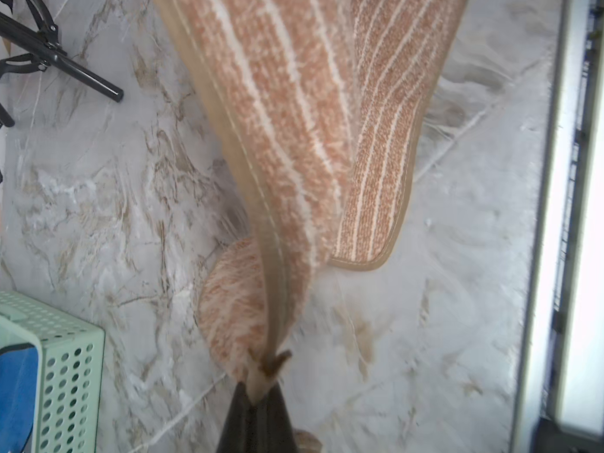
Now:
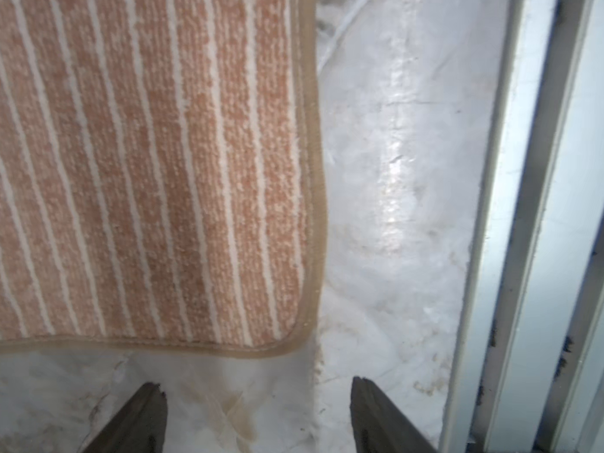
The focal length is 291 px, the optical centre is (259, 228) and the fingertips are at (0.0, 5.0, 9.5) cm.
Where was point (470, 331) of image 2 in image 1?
[537, 307]
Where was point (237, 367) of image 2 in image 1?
[372, 302]
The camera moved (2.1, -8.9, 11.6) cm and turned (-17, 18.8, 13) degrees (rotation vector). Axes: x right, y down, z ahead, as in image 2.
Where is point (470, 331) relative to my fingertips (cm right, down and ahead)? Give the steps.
Match in image 1: (537, 307)
Lens distortion: small
Without the rotation = (537, 307) rotated by (17, -18.8, -13) degrees = (393, 171)
Parallax in y = 171 - 331 = -160 px
Pixels from centre = 171 - 228 = -57 px
Depth = (focal length × move down - pixels from centre × move ahead) / parallax = (291 × (-8.9) - (-57) × 11.6) / (-160) = (-2589.9 - (-661.2)) / (-160) = -1928.7 / (-160) = 12.1 cm
Right of the camera ≈ 8.8 cm
Down from the camera ≈ 4.0 cm
Offset = (right, down, depth) - fingertips = (8.8, 4.0, 12.1) - (0.0, 5.0, 9.5) = (8.8, -1.0, 2.6) cm
Between the fingers? no
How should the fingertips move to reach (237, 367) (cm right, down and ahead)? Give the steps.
Match in image 1: (372, 302)
Lens distortion: small
Without the rotation = (372, 302) rotated by (17, -18.8, -13) degrees = (273, 198)
Parallax in y = 198 - 367 = -169 px
Pixels from centre = 198 - 228 = -30 px
Depth = (focal length × move down - pixels from centre × move ahead) / parallax = (291 × (-8.9) - (-30) × 11.6) / (-169) = (-2589.9 - (-348)) / (-169) = -2241.9 / (-169) = 13.3 cm
Right of the camera ≈ -1.0 cm
Down from the camera ≈ 5.9 cm
Offset = (right, down, depth) - fingertips = (-1.0, 5.9, 13.3) - (0.0, 5.0, 9.5) = (-1.0, 0.9, 3.8) cm
Between the fingers? no
